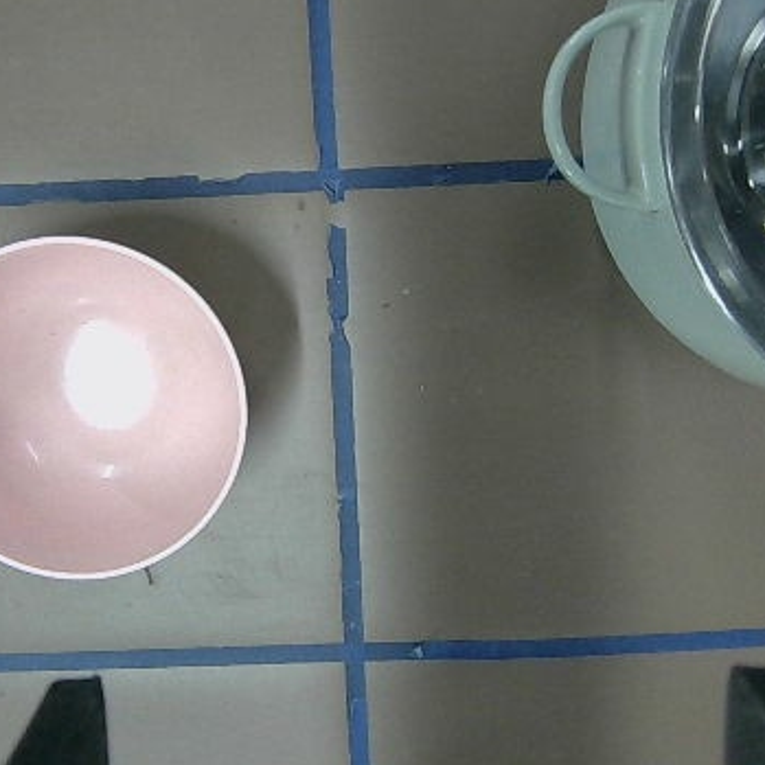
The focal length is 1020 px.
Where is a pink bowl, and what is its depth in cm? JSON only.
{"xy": [73, 389], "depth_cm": 49.5}
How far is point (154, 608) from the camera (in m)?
0.519
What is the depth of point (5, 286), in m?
0.454
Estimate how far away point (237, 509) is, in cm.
50.9
